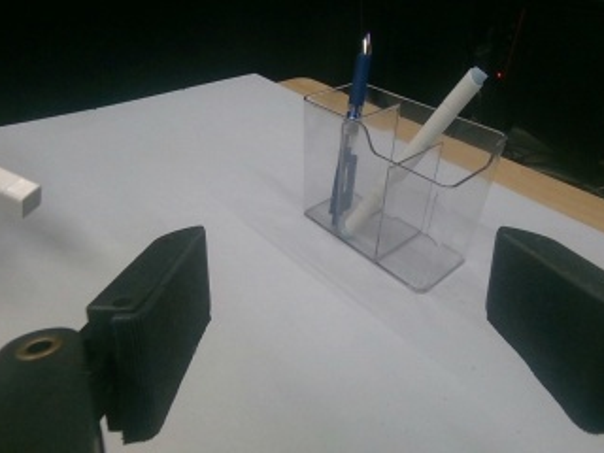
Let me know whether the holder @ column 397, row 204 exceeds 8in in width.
no
